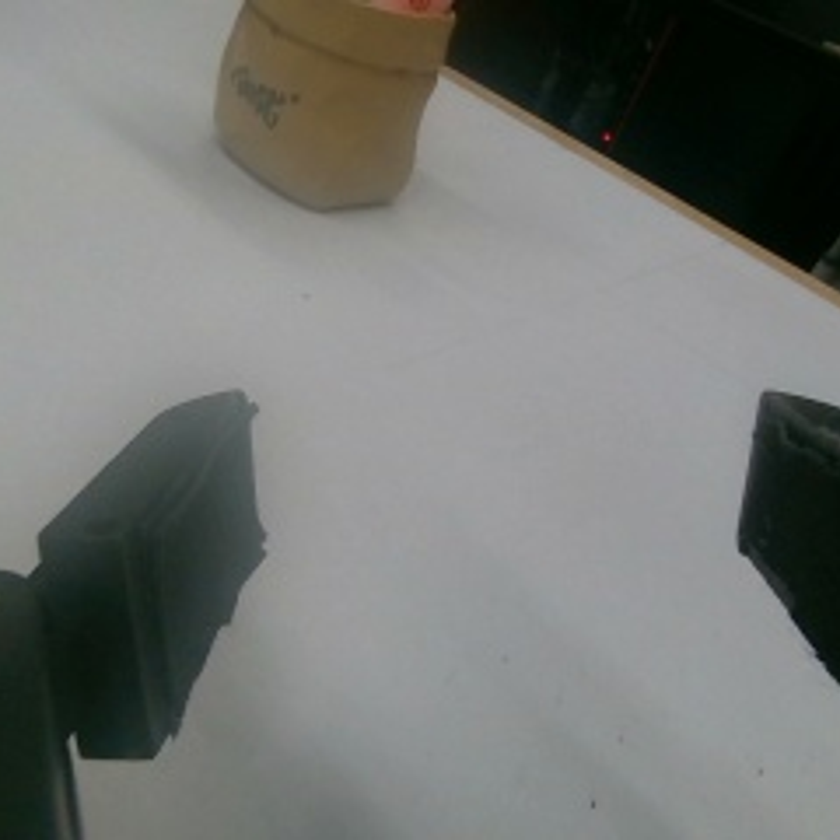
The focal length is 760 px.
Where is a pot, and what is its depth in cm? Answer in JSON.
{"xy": [327, 99], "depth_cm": 26.9}
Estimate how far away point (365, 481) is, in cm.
18.7
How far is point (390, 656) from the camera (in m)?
0.150
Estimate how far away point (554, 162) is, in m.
0.448
